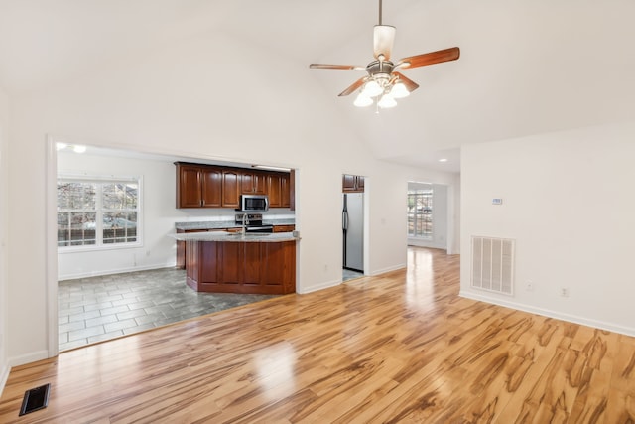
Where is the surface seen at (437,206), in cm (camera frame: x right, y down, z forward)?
(399, -20, 945)

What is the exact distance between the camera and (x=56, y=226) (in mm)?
2656

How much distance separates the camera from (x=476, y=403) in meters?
2.04

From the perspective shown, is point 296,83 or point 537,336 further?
point 296,83

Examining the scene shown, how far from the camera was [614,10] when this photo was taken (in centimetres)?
238

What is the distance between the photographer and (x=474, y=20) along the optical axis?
2.82 metres

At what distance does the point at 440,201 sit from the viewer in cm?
936

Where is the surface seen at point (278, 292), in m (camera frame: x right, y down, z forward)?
(-0.62, 1.28, 4.50)

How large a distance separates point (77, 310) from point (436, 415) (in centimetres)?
441

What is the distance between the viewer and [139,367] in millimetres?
2486

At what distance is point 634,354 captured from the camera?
270 cm

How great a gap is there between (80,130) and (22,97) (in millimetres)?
443

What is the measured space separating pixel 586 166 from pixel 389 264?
362cm

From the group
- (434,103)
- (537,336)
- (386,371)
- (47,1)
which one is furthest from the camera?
(434,103)

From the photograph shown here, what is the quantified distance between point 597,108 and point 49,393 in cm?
580

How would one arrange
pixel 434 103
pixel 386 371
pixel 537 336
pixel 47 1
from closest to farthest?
pixel 47 1, pixel 386 371, pixel 537 336, pixel 434 103

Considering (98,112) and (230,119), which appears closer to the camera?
(98,112)

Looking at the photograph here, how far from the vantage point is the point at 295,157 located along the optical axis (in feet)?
14.6

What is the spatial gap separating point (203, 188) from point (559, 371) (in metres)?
6.63

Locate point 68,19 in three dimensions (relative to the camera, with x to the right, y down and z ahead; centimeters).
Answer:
(-144, -112, 165)

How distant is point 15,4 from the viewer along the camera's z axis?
4.39 ft

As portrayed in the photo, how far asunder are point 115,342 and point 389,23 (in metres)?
4.49

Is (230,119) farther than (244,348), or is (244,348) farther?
(230,119)
